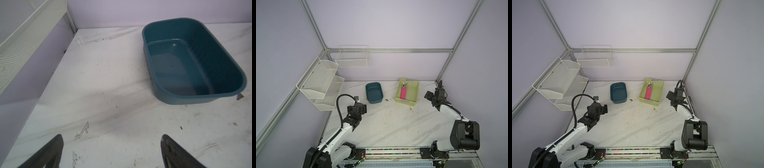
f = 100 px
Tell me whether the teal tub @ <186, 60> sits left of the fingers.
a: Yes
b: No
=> b
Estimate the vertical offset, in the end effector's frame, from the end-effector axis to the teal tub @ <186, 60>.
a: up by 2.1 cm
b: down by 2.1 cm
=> a
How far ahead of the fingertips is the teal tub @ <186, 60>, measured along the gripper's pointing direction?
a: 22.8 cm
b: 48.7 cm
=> a
